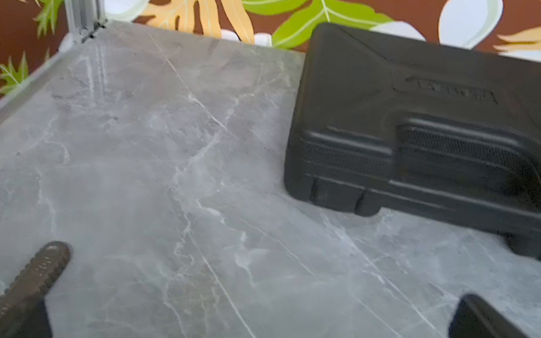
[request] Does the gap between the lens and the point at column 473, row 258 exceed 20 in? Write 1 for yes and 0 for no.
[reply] 0
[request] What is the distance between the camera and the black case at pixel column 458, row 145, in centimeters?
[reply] Maybe 30.4 cm.
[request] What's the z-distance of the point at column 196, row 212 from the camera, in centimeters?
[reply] Roughly 29.8 cm from the viewpoint.
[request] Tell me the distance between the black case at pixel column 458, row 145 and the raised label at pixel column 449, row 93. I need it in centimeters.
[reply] They're about 4.8 cm apart.
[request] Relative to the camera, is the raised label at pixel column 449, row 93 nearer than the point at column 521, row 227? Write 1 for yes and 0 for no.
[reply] 0
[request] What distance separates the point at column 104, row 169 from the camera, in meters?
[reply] 0.314 m from the camera.
